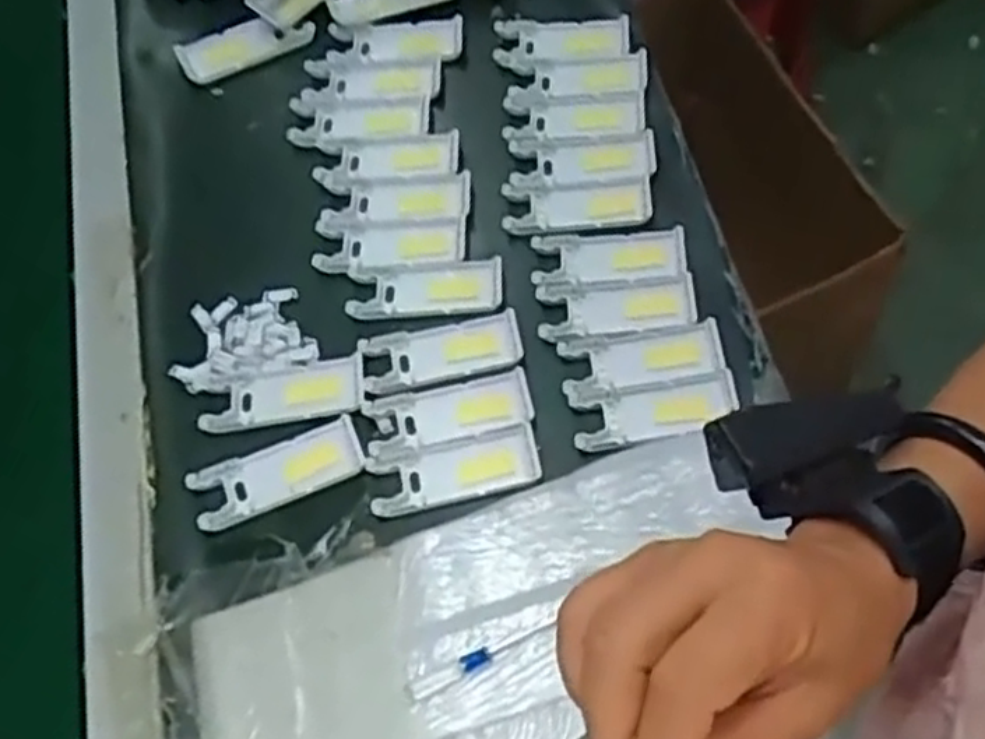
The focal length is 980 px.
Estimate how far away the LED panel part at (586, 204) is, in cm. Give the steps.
Edge pixels: (504, 218), (652, 201)
True size ~ 10.6 cm
Apparent size = sqrt((652 - 504)**2 + (218 - 201)**2) = 149 px
Depth = focal length * true size / apparent size = 980 * 10.6 / 149 = 69.7 cm
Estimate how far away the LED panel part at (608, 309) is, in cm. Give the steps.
Edge pixels: (537, 327), (696, 302)
True size ~ 10.9 cm
Apparent size = sqrt((696 - 537)**2 + (327 - 302)**2) = 161 px
Depth = focal length * true size / apparent size = 980 * 10.9 / 161 = 66.3 cm
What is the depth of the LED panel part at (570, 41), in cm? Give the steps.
Edge pixels: (492, 52), (631, 47)
True size ~ 10.9 cm
Apparent size = sqrt((631 - 492)**2 + (52 - 47)**2) = 139 px
Depth = focal length * true size / apparent size = 980 * 10.9 / 139 = 76.8 cm
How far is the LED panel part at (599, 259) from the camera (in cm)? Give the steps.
Edge pixels: (532, 275), (687, 263)
True size ~ 10.7 cm
Apparent size = sqrt((687 - 532)**2 + (275 - 263)**2) = 155 px
Depth = focal length * true size / apparent size = 980 * 10.7 / 155 = 67.7 cm
